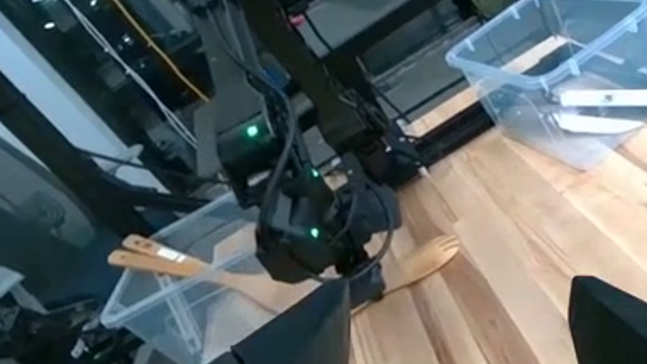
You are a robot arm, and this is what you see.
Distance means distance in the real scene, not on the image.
[request] How far do you reckon point [151, 66] is from point [314, 327]?
[reply] 393.3 centimetres.
[request] i need the depth for point [314, 327]
[reply] 8.2 centimetres.
[request] What's the distance to point [547, 68] from the camera position?
[reply] 84.5 centimetres.
[request] Compare the depth of point [505, 336] and point [315, 48]. Which is farther?
[reply] Point [315, 48].
[request] Taking depth into account, what's the distance between point [505, 336] and point [547, 68]?
[reply] 50.0 centimetres.
[request] At what distance from the camera does point [27, 193] appear?
[reply] 260.3 centimetres.
